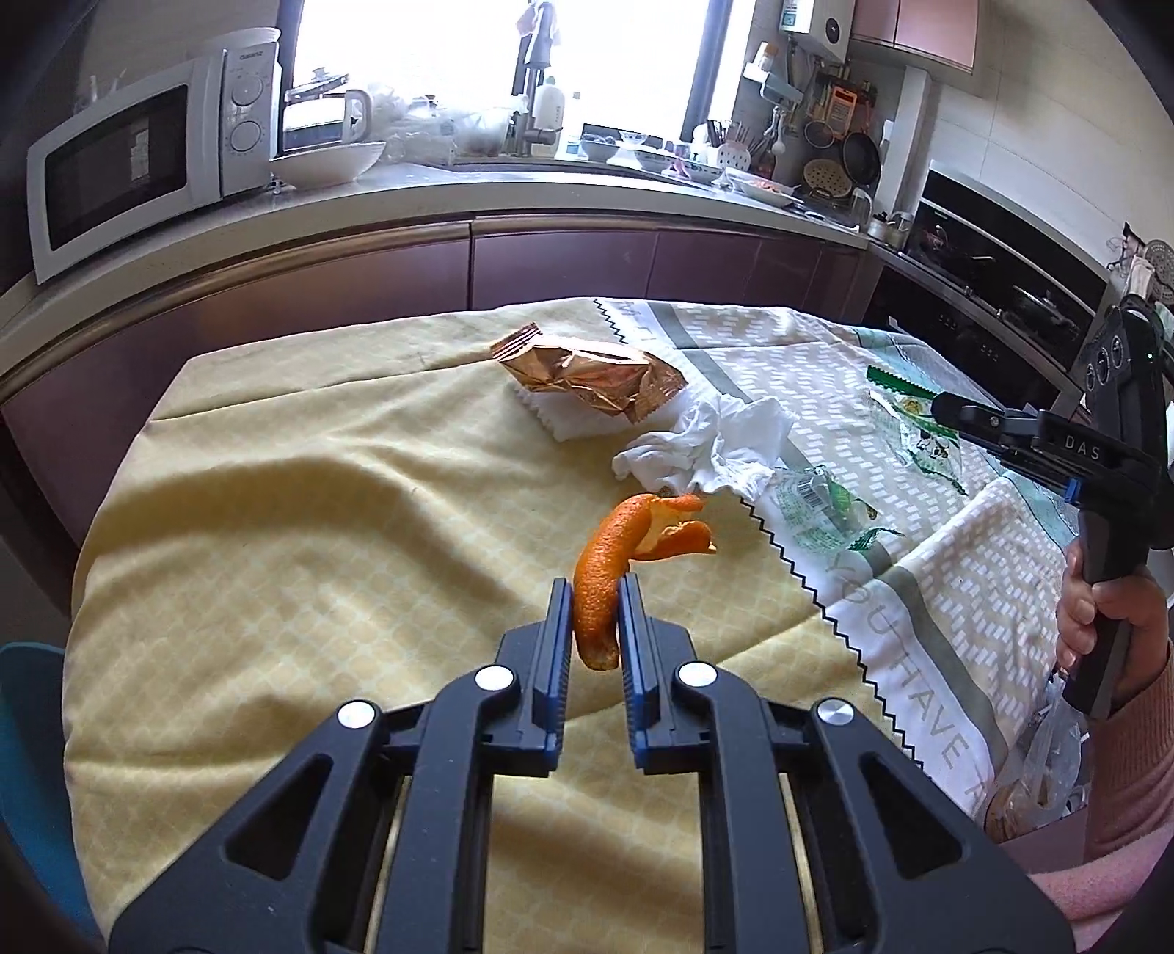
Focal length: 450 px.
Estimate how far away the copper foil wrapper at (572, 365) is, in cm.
24.8
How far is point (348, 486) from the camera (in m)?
0.184
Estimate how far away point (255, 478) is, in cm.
17.2
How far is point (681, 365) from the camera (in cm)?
33.6
